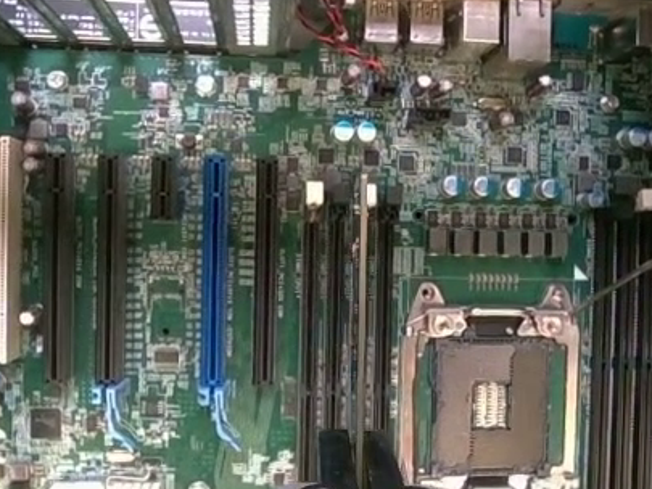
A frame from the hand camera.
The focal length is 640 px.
check: width of the empty processor socket < 100mm? Return JSON. -> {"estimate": true}
